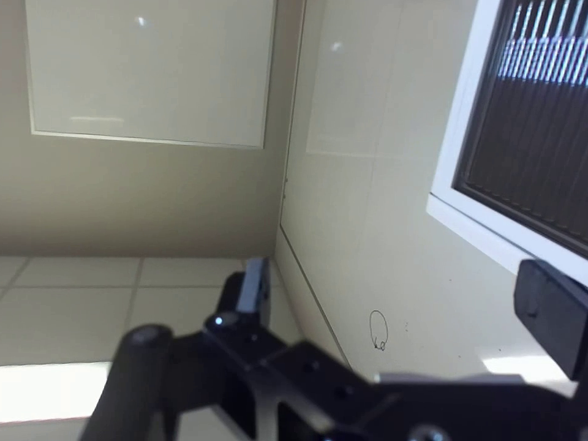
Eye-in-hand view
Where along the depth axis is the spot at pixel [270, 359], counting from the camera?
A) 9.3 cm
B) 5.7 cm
A) 9.3 cm

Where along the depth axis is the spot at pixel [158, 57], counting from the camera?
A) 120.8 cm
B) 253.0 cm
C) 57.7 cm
B) 253.0 cm

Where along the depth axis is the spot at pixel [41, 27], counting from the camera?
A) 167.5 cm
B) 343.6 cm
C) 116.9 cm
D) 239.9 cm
D) 239.9 cm

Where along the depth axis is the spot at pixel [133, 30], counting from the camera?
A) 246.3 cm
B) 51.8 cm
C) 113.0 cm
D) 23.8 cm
A) 246.3 cm

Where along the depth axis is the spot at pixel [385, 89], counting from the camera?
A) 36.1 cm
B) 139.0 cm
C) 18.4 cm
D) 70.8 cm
B) 139.0 cm

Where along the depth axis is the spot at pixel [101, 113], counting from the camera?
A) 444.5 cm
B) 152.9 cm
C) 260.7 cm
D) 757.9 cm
C) 260.7 cm

